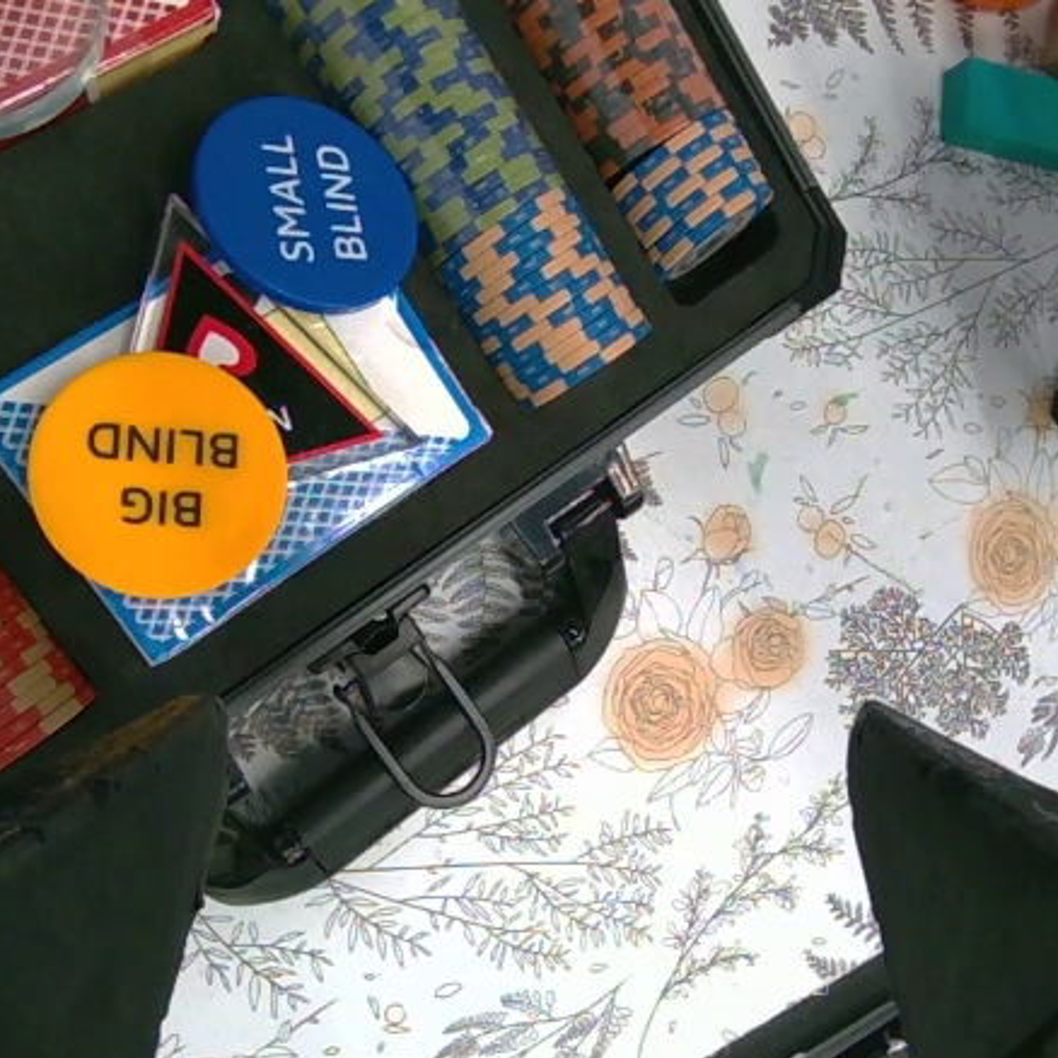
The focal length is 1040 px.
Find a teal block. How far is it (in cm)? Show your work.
Position in the image: (1025, 119)
Endpoints: (1026, 164), (1048, 77)
Span in pixels = √((1048 − 1026)² + (164 − 77)²) = 90 px
True span ≈ 3.0 cm
Depth = focal length × true span ÷ span in pixels = 1040 × 3.0 ÷ 90 = 34.7 cm
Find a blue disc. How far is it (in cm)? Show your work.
Position in the image: (307, 216)
Endpoints: (201, 143), (408, 267)
Span in pixels = √((408 − 201)² + (267 − 143)²) = 241 px
True span ≈ 4.8 cm
Depth = focal length × true span ÷ span in pixels = 1040 × 4.8 ÷ 241 = 20.7 cm
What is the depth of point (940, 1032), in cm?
11.2
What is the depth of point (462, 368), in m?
0.245
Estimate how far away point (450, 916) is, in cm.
30.3
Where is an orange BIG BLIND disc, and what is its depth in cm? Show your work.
Position in the image: (158, 469)
Endpoints: (68, 385), (247, 565)
Span in pixels = √((247 − 68)² + (565 − 385)²) = 254 px
True span ≈ 4.8 cm
Depth = focal length × true span ÷ span in pixels = 1040 × 4.8 ÷ 254 = 19.7 cm
